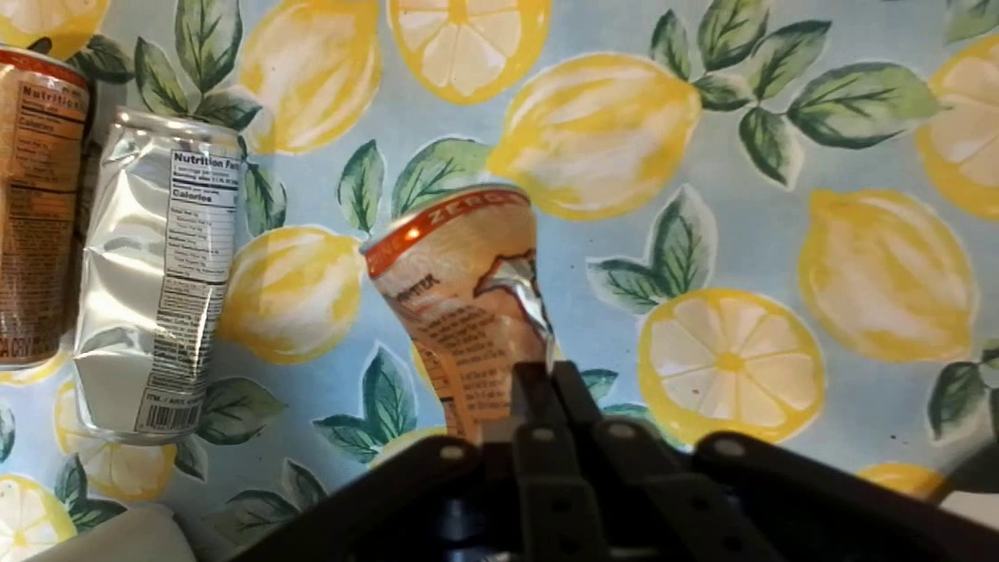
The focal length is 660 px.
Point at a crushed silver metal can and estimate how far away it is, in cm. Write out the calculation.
Position in the image: (146, 276)
Opposite edges: (131, 443), (181, 119)
Apparent size = √((181 - 131)² + (443 - 119)²) = 328 px
Real size ≈ 15.3 cm
Depth = focal length × real size / apparent size = 660 × 15.3 / 328 = 30.8 cm
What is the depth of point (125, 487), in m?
0.380
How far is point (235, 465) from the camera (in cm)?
36.2
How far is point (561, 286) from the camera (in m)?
0.308
